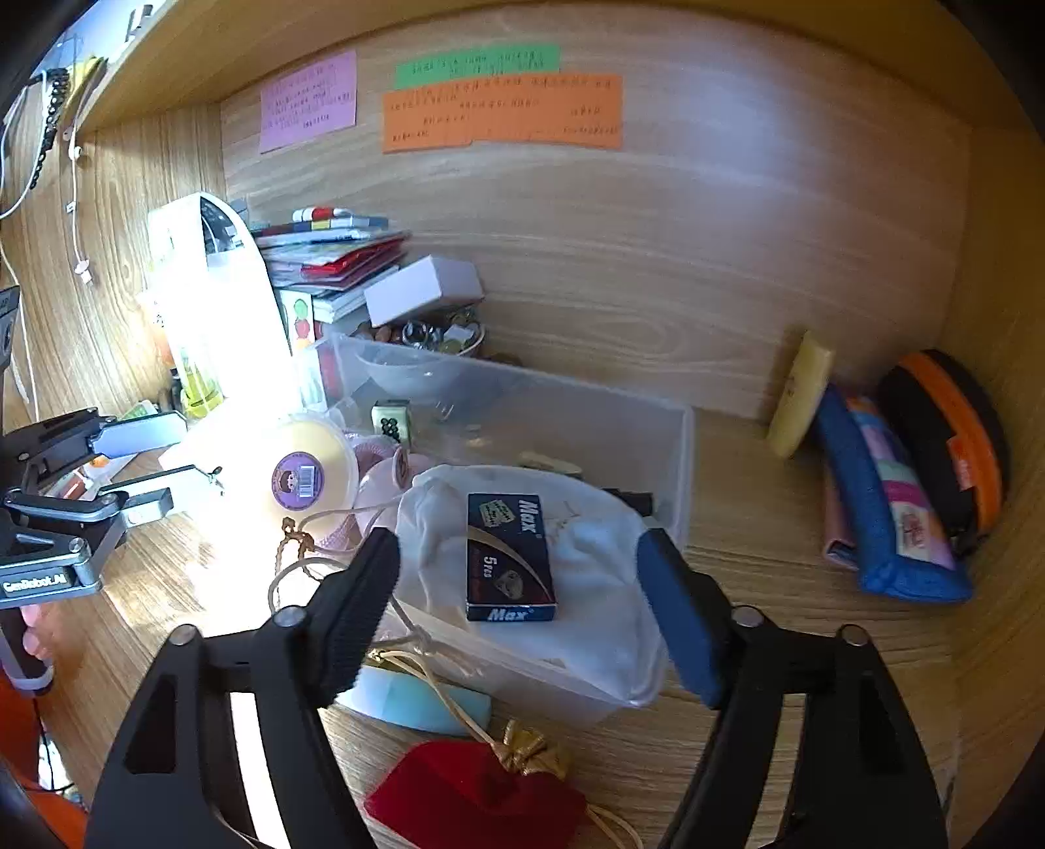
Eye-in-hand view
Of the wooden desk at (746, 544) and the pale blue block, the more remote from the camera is the wooden desk.
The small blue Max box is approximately 26 millimetres in width.
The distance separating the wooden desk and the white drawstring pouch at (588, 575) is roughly 161 millimetres.
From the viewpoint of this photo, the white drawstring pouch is 119 millimetres away.
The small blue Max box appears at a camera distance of 123 millimetres.
